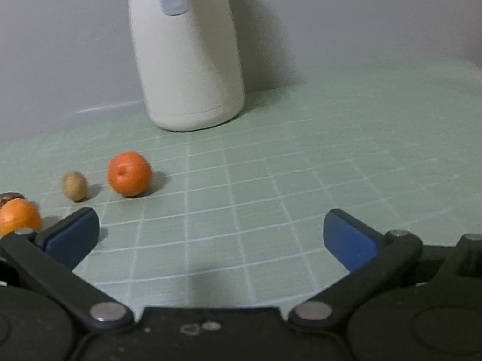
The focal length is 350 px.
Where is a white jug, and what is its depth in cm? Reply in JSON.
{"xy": [186, 46], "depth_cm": 36.4}
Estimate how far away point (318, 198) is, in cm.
24.7
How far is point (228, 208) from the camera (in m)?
0.26
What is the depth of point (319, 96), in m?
0.44
